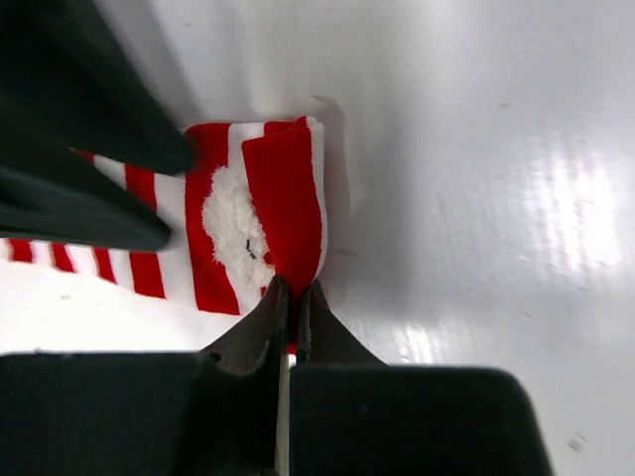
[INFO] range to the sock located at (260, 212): 141mm
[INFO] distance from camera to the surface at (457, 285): 145mm
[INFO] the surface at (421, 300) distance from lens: 151mm
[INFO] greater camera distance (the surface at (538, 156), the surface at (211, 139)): the surface at (211, 139)
